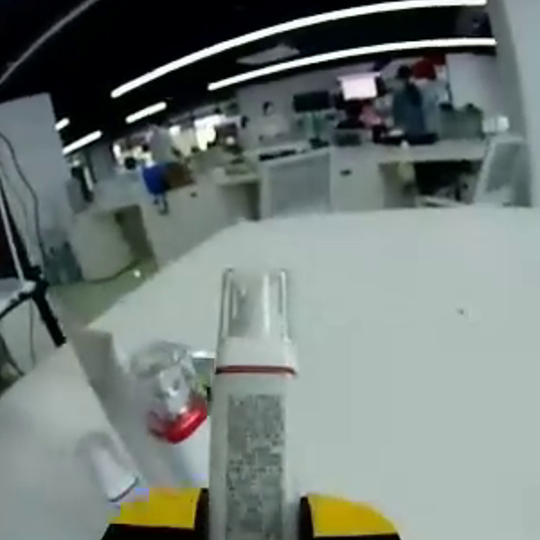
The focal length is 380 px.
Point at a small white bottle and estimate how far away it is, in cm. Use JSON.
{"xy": [254, 499], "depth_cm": 9.8}
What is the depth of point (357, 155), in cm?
249.1
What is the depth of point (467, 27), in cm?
370.9
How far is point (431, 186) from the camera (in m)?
3.066
